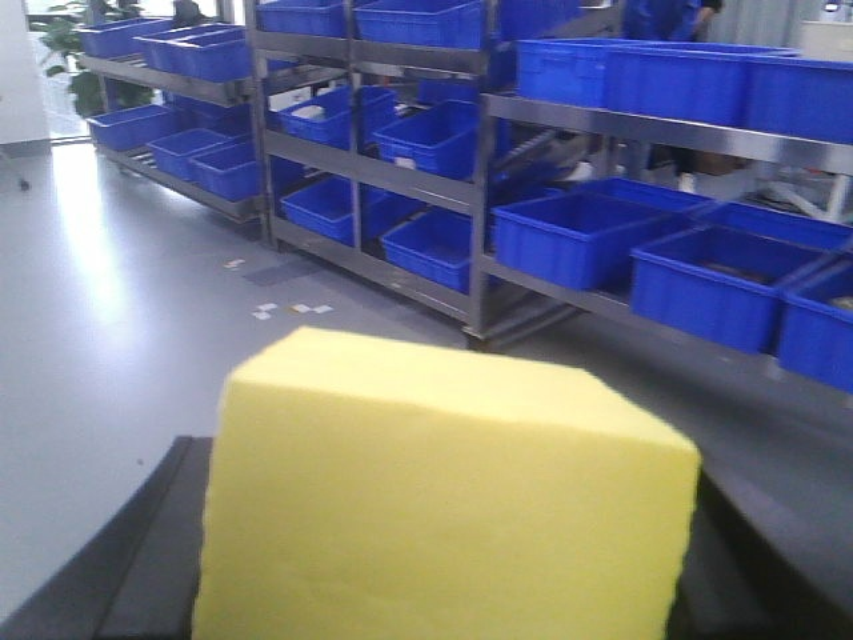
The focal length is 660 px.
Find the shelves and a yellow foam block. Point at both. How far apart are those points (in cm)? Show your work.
Shelves: pixel (667, 132), depth ~ 159.1 cm
Yellow foam block: pixel (440, 467), depth ~ 8.0 cm
Difference in the image plane ~ 70.5 cm
Depth difference = 159.1 - 8.0 = 151.1 cm
Total distance = sqrt(difference in the image plane**2 + depth difference**2) = sqrt(70.5**2 + 151.1**2) = 166.7 cm
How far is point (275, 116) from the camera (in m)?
2.94
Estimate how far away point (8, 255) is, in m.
3.05
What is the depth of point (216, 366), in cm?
217.2
